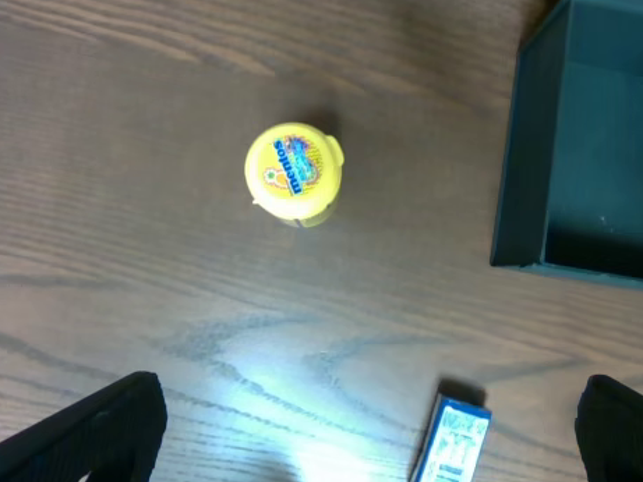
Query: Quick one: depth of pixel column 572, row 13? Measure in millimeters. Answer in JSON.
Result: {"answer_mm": 279}
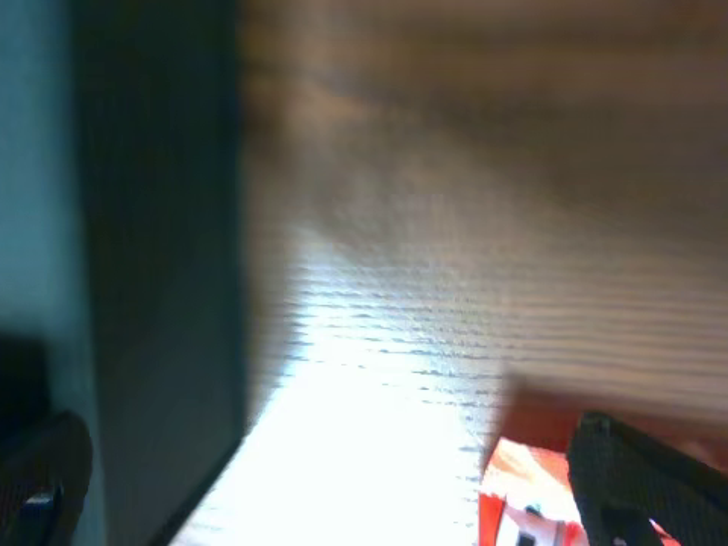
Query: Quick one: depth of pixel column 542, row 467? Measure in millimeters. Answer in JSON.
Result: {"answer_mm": 147}
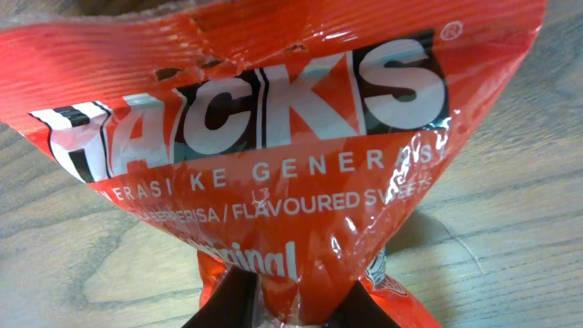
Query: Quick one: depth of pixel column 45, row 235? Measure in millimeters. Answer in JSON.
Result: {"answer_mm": 140}
